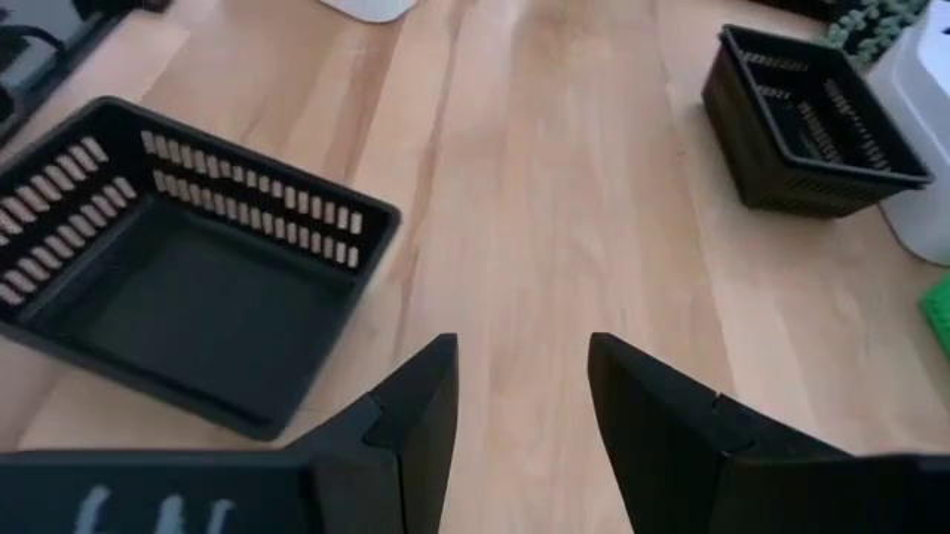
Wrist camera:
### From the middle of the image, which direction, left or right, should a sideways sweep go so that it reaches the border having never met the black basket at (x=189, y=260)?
right

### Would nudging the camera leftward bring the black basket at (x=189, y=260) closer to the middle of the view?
yes

